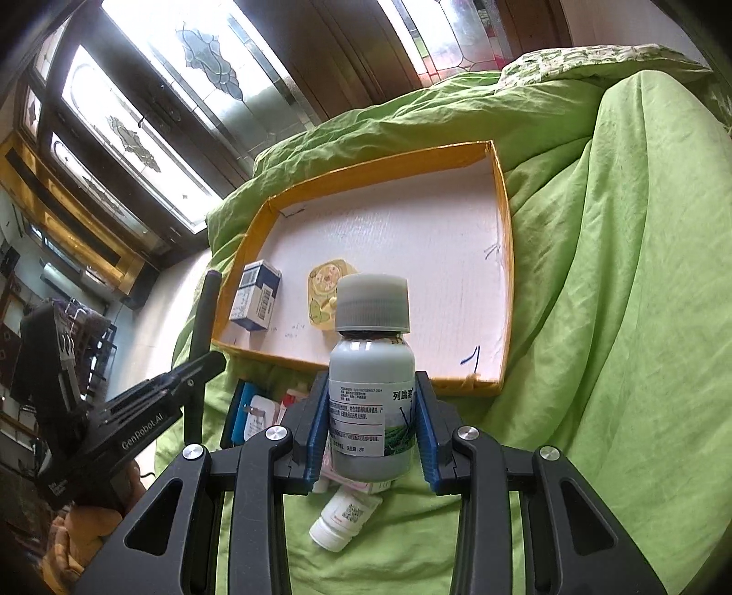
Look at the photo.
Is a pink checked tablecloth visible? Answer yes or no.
no
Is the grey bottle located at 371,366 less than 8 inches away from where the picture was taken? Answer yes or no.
yes
